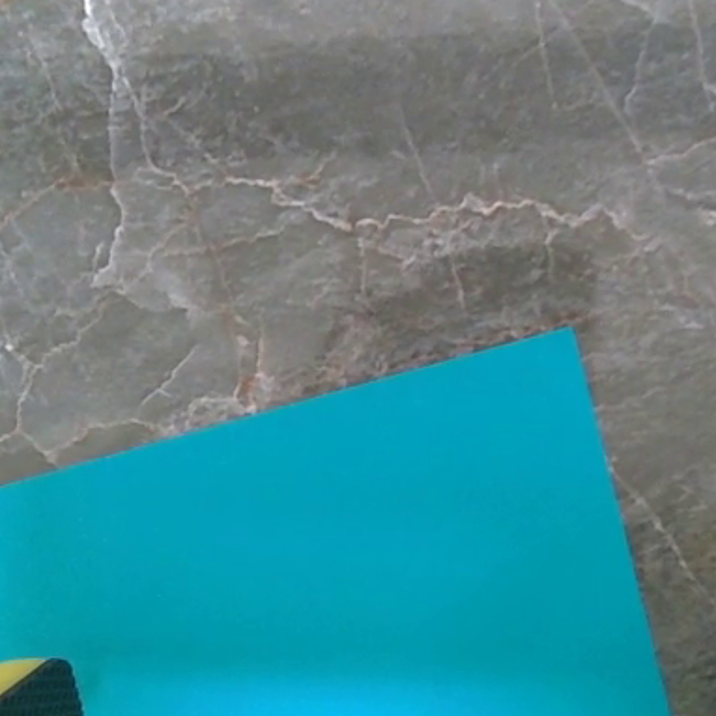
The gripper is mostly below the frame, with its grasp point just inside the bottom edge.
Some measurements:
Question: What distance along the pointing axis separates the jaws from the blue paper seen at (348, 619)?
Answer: 0.7 centimeters

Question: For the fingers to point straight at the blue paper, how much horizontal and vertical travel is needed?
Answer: 0.8 centimeters to the left / 0.7 centimeters up

